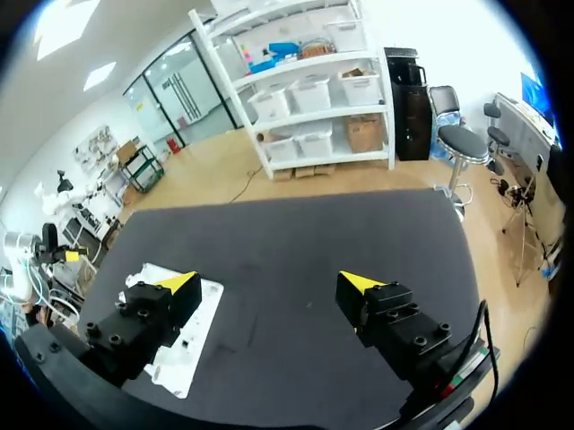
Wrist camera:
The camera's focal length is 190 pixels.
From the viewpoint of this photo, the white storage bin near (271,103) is 119.3cm away.
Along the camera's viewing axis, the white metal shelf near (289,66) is 97.8cm out.
